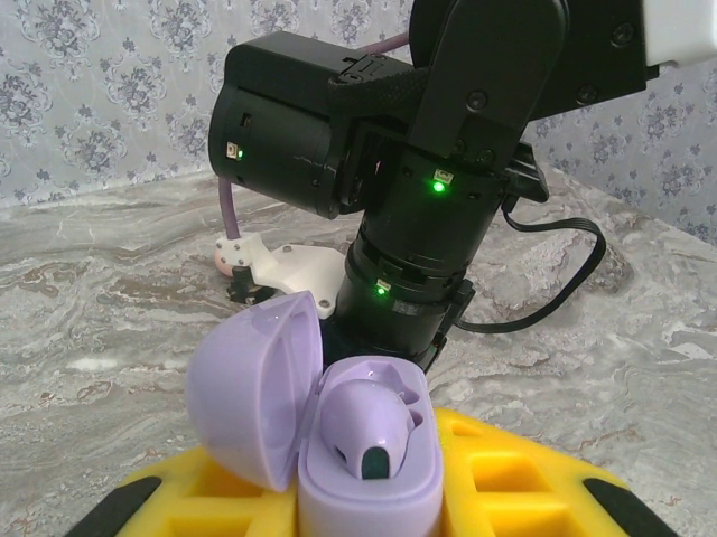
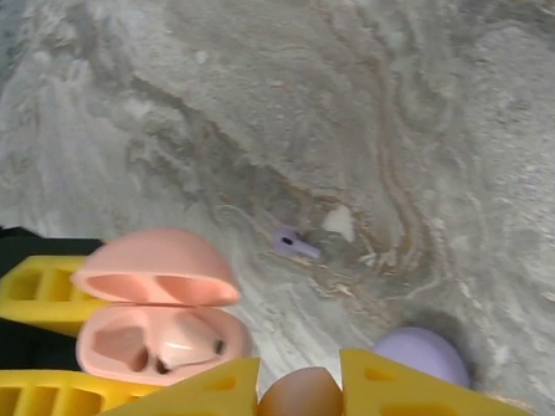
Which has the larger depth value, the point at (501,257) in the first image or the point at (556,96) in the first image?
the point at (501,257) in the first image
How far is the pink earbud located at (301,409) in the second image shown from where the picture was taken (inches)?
3.4 inches
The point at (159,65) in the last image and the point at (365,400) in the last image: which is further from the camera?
the point at (159,65) in the last image
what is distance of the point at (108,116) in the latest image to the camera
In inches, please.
17.4 inches
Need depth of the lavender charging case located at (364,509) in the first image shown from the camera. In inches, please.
2.0 inches
